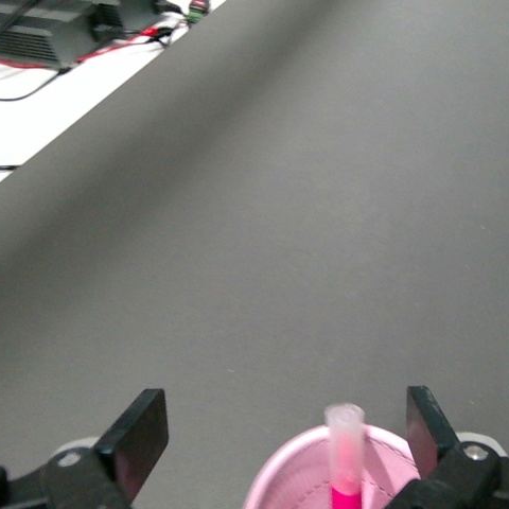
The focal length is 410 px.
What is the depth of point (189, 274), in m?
0.36
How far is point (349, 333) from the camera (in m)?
0.32
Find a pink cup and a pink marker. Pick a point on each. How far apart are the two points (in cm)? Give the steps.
Pink cup: pixel (293, 481), depth ≈ 18.5 cm
Pink marker: pixel (345, 418), depth ≈ 18.8 cm
Gap across the image ≈ 3.7 cm
Depth gap = 18.8 - 18.5 = 0.3 cm
Total distance = √(gap across the image² + depth gap²) = √(3.7² + 0.3²) = 3.7 cm
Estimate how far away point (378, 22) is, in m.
0.67
